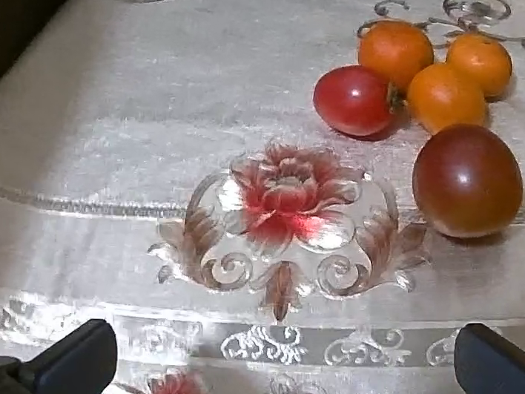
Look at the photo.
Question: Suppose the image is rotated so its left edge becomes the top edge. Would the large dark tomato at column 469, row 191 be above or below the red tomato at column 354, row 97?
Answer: below

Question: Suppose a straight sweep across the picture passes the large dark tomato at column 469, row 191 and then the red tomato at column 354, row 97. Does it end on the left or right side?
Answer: left

